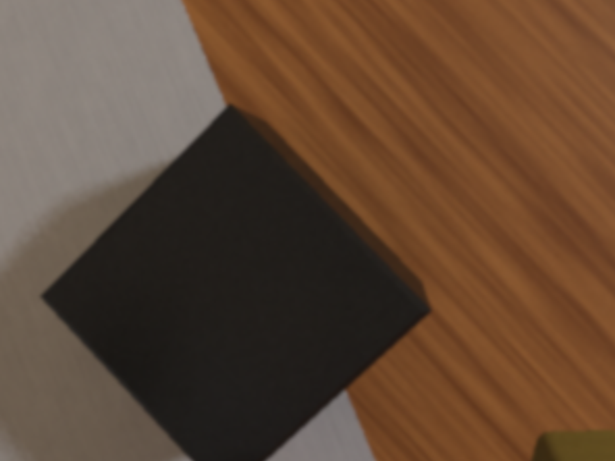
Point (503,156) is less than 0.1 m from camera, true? no
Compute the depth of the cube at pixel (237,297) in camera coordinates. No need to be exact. about 0.14 m
